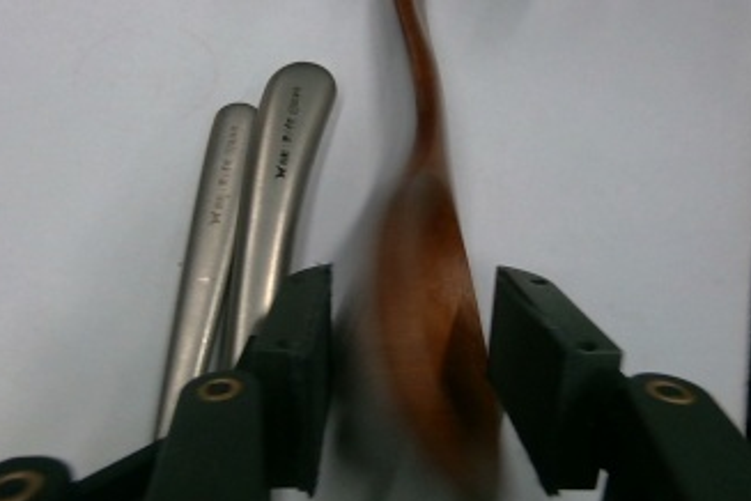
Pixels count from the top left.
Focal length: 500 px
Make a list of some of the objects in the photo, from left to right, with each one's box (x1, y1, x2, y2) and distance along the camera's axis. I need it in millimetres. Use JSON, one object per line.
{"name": "silver metal utensil", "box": [156, 103, 255, 437], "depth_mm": 113}
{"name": "silver metal utensil", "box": [218, 62, 335, 370], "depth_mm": 127}

